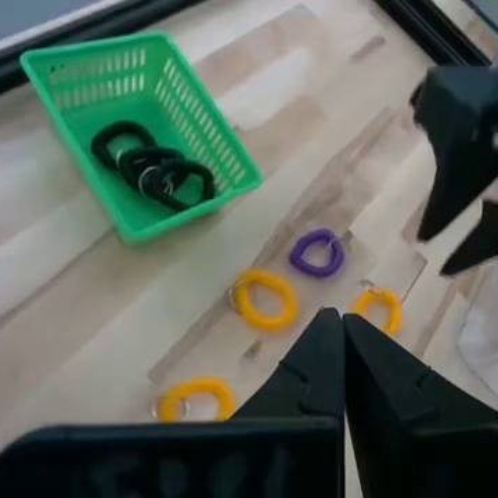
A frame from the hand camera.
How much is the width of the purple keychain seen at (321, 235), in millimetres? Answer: 44
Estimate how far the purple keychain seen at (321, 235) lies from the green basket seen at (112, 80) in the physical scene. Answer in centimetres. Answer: 21.9
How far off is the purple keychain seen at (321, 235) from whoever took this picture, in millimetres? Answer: 417
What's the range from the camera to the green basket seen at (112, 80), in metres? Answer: 0.363
